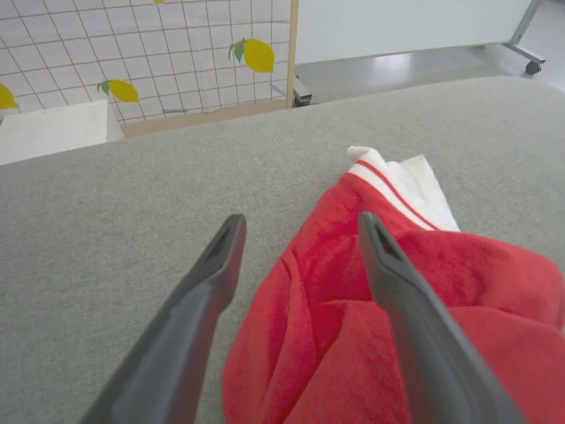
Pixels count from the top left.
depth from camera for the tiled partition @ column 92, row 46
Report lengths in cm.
59.6 centimetres.
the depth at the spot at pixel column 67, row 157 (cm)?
26.2 centimetres.
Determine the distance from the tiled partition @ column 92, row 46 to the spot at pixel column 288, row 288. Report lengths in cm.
70.8 centimetres.
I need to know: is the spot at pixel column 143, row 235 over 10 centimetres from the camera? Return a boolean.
True
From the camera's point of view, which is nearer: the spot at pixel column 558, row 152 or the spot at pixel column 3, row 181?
The spot at pixel column 3, row 181.
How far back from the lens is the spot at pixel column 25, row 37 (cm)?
53.9 centimetres.
